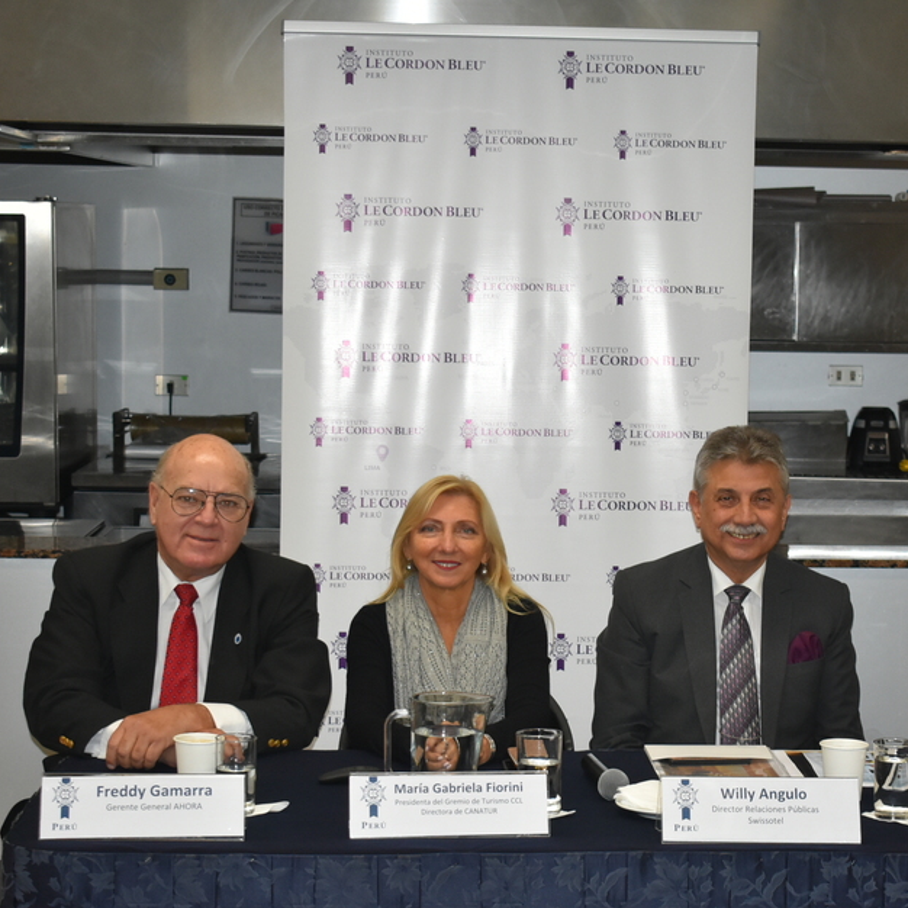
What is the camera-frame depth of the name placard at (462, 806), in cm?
348.3
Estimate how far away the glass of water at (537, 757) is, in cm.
364.7
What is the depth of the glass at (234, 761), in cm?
360.6
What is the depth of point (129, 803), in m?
3.40
